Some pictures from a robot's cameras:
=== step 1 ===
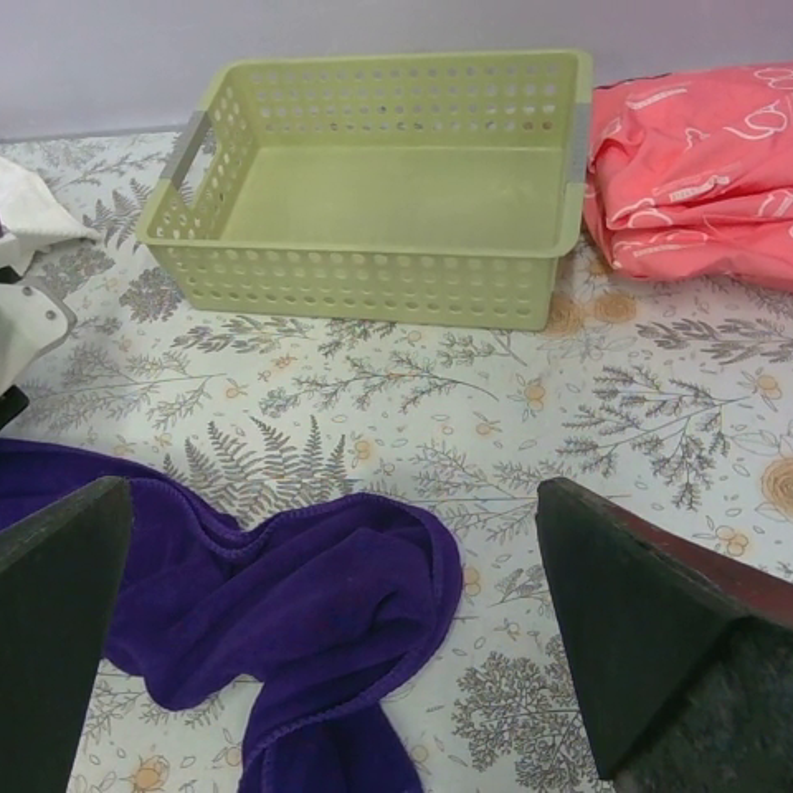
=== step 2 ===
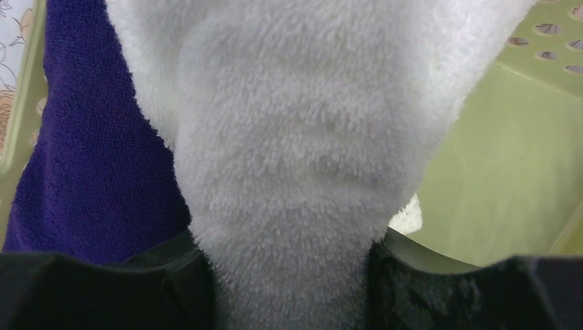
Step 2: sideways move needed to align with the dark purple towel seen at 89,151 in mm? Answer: left 84
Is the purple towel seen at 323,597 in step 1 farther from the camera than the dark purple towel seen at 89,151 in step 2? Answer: Yes.
